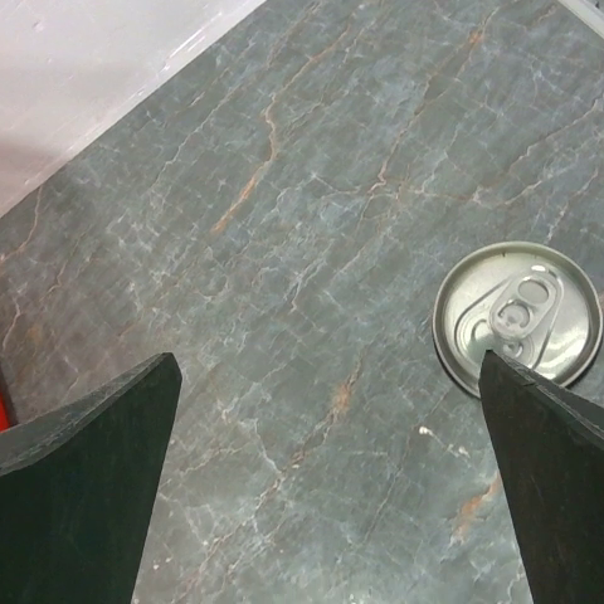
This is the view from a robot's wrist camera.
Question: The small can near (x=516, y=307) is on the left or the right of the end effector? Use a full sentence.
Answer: The small can near (x=516, y=307) lies to the gripper's right.

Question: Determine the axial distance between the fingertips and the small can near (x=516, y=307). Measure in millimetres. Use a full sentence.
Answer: Depth-wise, along the approach, the small can near (x=516, y=307) lies in front of the fingers by 31mm.

